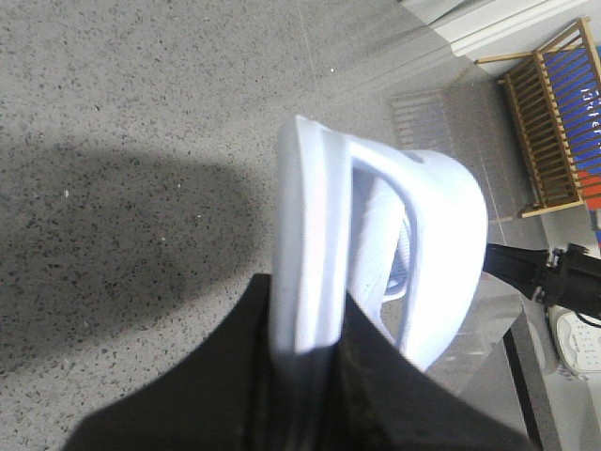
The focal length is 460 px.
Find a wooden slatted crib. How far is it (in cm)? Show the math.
Location: (554, 113)
Edge pixels: (536, 50), (578, 204)
Apparent span = sqrt((578 - 536)^2 + (204 - 50)^2) = 160 px
True span ≈ 45.6 cm
Distance from the camera = focal length * true span / apparent span = 460 * 45.6 / 160 = 131.1 cm
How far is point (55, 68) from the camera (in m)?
0.269
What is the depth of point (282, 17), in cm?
49.6
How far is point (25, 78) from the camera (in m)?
0.253
